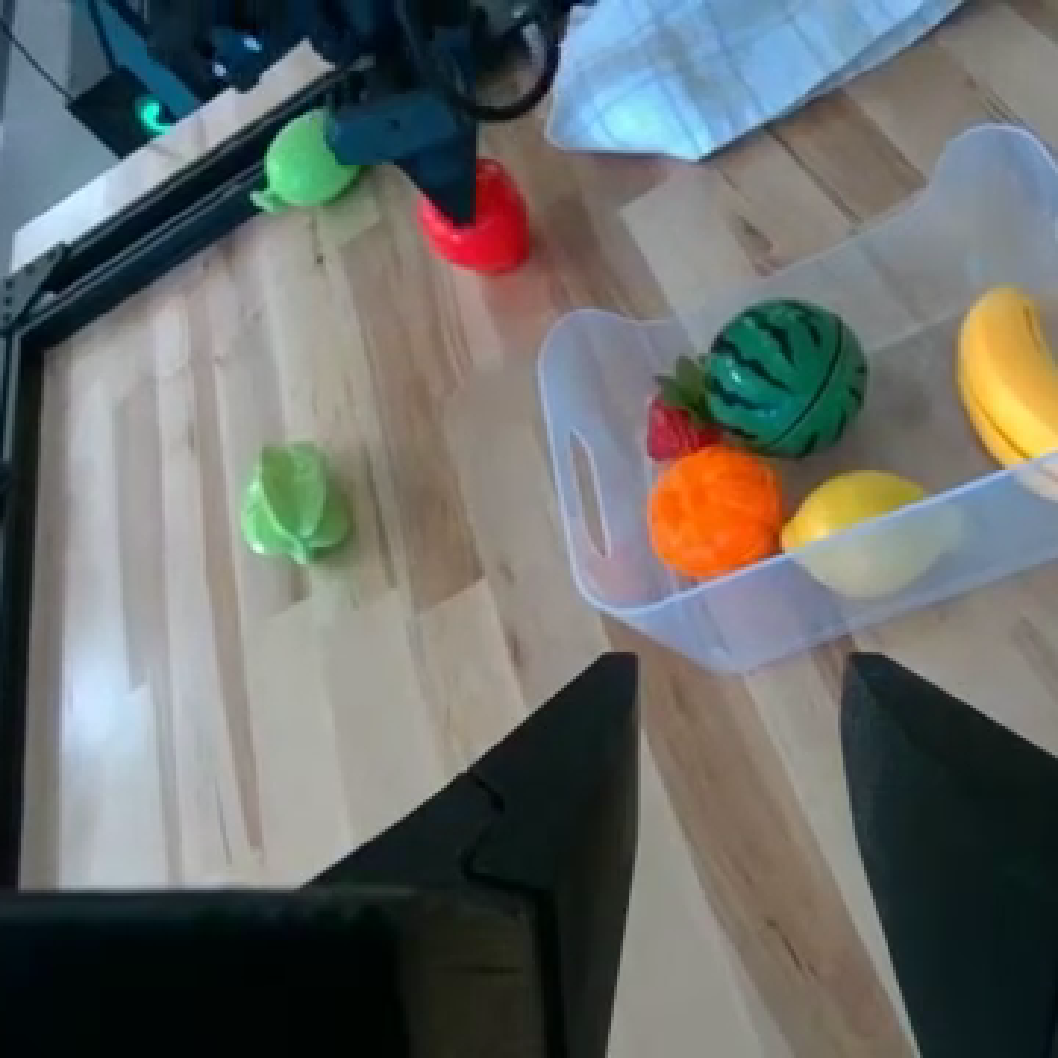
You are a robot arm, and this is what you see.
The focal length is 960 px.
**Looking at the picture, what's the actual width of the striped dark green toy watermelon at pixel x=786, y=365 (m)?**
It measures about 0.058 m.

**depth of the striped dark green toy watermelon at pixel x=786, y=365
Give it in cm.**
34.2 cm, roughly.

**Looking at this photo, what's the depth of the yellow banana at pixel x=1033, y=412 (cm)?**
31.8 cm, roughly.

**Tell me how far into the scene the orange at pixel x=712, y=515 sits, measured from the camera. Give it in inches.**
13.3 in from the camera.

